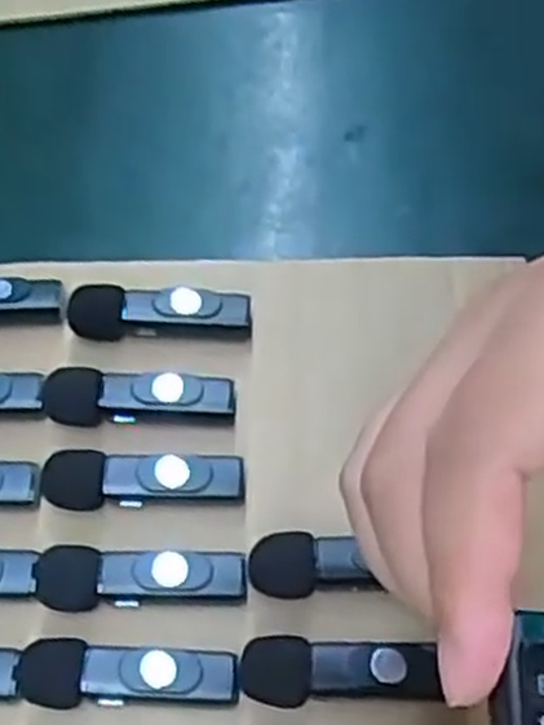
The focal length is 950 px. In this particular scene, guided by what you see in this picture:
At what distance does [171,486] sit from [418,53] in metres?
0.223

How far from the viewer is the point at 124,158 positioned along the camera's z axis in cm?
38.6

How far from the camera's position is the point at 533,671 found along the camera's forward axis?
16.9cm

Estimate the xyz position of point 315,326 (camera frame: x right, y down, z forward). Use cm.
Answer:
(1.5, -1.3, 34.0)

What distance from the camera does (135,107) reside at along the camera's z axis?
1.291ft

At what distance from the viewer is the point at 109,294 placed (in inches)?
13.24

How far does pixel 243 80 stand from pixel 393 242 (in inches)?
4.03

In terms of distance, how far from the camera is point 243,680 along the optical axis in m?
0.273

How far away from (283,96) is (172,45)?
0.182ft

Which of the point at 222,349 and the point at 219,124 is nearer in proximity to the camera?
the point at 222,349

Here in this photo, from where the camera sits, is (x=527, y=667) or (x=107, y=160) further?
(x=107, y=160)

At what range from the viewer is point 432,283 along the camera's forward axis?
13.73 inches

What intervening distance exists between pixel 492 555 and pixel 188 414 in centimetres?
16.2

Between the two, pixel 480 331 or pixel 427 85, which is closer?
pixel 480 331

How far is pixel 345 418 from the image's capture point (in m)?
0.314

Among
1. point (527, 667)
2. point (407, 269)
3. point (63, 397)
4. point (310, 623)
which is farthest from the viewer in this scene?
point (407, 269)

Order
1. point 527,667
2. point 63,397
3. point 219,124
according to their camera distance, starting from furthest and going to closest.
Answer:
1. point 219,124
2. point 63,397
3. point 527,667

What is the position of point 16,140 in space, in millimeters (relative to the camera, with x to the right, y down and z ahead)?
(-105, -91, 383)

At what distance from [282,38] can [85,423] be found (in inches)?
7.97

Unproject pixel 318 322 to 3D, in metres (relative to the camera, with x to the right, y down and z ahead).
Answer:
(0.016, -0.014, 0.341)

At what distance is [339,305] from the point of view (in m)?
0.344

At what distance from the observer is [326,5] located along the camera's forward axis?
0.425 meters

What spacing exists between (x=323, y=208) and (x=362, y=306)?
53mm
